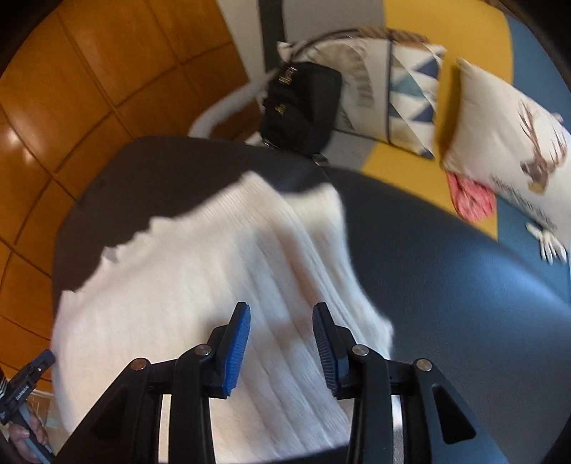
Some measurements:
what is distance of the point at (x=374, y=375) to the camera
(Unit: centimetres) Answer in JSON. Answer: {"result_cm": 5.8}
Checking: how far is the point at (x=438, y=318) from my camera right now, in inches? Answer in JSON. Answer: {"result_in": 6.2}
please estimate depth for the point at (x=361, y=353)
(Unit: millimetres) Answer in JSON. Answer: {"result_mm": 71}
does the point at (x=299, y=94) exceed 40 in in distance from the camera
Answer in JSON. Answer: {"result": false}
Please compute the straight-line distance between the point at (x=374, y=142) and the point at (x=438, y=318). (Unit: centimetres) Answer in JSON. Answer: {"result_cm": 49.8}
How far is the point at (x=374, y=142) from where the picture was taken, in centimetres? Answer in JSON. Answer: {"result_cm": 49.6}
